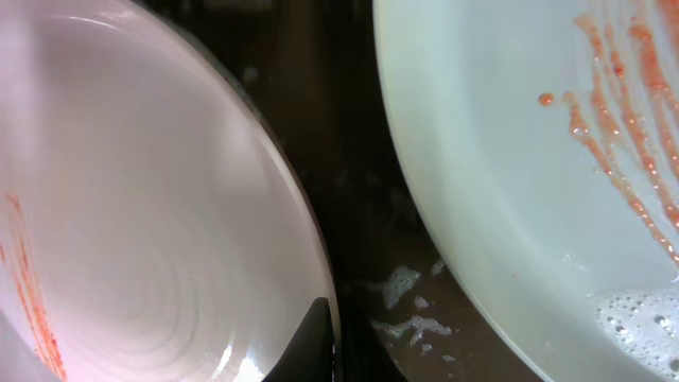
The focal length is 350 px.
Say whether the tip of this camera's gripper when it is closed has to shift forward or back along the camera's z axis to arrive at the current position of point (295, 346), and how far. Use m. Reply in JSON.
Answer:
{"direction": "back", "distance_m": 0.028}

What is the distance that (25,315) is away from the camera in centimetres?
13.8

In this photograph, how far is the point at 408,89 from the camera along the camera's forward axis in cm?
8.1

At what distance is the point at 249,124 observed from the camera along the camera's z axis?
9.3cm

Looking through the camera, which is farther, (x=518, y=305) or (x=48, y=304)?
(x=48, y=304)

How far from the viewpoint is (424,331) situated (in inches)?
3.68

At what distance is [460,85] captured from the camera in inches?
3.05

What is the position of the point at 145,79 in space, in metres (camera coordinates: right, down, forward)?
(-0.054, -0.032, 0.097)

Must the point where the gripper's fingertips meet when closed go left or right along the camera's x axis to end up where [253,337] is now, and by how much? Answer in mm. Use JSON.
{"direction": "left", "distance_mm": 26}

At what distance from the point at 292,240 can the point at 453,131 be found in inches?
2.00

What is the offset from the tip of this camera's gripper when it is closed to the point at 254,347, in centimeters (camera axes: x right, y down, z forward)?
(-2.6, 1.5, 1.4)

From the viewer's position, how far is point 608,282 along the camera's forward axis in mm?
77

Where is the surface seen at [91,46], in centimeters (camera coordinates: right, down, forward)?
(-7.2, -4.2, 10.0)

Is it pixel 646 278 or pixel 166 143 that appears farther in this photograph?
pixel 166 143

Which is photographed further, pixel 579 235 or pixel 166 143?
pixel 166 143

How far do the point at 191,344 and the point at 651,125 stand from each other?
0.455ft

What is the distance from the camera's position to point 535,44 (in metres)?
0.07

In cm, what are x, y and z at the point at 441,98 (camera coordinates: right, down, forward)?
(2.4, -2.1, 7.9)

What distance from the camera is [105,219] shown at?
0.374ft

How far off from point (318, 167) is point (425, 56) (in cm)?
3.8

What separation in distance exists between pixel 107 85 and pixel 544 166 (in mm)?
120

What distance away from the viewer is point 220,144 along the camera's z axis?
0.10m

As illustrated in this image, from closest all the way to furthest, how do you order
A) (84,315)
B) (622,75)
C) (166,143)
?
1. (622,75)
2. (166,143)
3. (84,315)

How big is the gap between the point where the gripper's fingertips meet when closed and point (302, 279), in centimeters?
1.4

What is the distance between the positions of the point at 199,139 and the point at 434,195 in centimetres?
6.6

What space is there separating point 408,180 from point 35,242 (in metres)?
0.14

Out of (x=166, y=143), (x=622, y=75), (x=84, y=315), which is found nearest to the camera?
(x=622, y=75)
